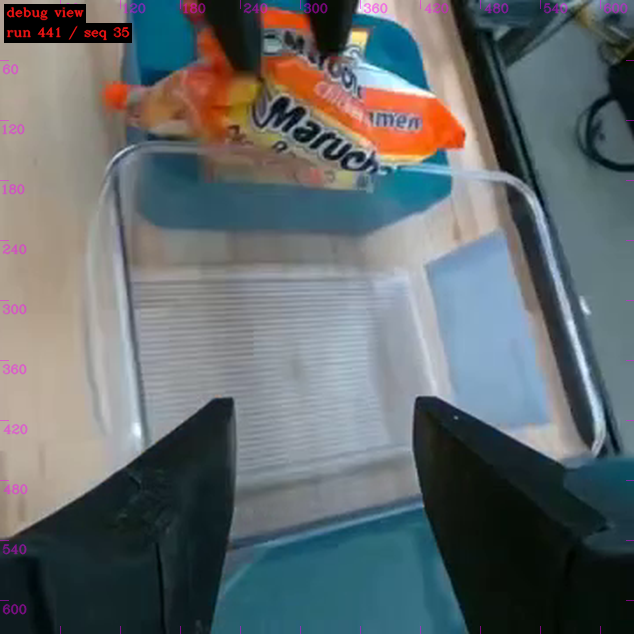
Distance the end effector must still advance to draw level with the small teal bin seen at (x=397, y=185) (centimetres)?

22.5 cm

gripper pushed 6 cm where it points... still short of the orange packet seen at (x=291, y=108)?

yes

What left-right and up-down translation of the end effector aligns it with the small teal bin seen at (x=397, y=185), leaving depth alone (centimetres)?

right 5.4 cm; up 1.4 cm

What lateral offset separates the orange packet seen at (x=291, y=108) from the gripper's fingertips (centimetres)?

left 0.6 cm

